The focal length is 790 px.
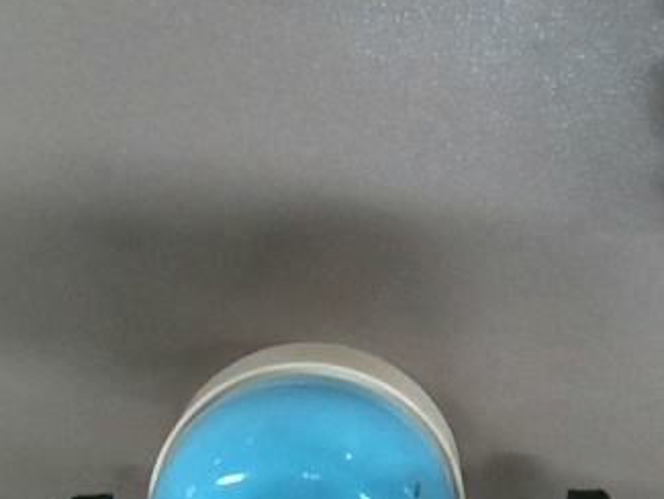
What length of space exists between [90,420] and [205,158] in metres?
0.06

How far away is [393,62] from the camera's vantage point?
157 mm

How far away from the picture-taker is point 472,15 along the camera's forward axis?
0.15 meters

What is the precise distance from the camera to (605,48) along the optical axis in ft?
0.50

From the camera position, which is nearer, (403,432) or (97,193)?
(403,432)

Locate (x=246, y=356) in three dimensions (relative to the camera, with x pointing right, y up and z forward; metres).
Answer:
(-0.018, -0.022, 0.169)

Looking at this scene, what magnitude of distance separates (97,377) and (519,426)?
9.0 cm

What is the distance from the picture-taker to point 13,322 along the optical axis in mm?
171

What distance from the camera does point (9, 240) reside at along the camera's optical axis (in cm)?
16.9

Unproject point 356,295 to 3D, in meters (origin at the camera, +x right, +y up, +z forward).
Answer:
(0.005, -0.009, 0.165)

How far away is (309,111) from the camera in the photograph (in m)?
0.16

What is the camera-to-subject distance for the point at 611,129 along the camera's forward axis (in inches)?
6.14

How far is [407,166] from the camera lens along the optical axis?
0.526ft

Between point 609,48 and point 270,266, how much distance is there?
82 mm

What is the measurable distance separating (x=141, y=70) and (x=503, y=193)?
0.254 feet

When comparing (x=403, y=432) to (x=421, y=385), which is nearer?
(x=403, y=432)

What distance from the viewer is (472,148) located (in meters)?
0.16

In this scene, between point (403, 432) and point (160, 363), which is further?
point (160, 363)

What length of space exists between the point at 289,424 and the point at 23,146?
7.9 cm

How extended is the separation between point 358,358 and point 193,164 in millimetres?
52

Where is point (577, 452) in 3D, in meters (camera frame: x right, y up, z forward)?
(0.053, -0.044, 0.167)
